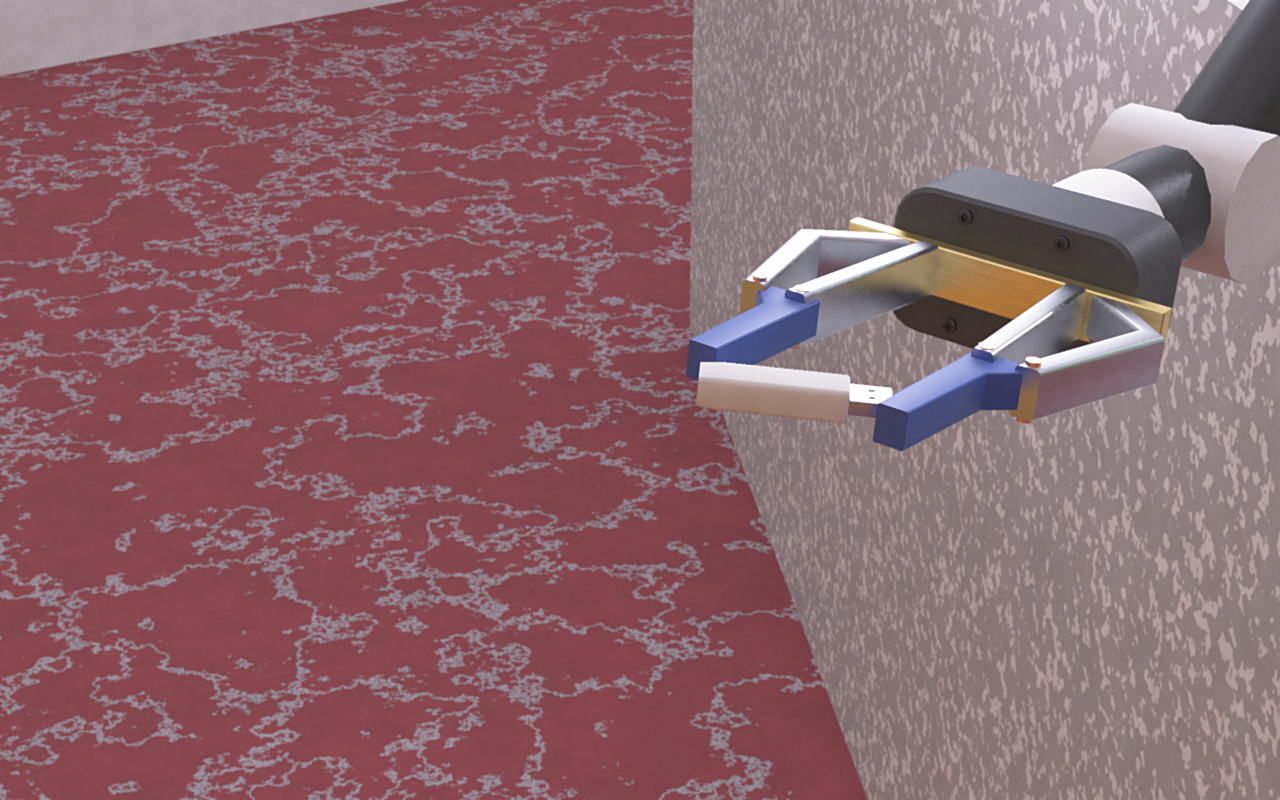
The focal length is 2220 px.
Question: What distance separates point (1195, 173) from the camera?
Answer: Point (1195, 173) sits about 78.7 centimeters away.

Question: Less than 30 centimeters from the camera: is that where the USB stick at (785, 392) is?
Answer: no

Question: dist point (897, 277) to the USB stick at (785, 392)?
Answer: approx 11.0 centimeters

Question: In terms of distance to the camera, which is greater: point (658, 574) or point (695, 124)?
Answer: Looks like point (695, 124).

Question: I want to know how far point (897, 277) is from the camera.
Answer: Approximately 69.8 centimeters.

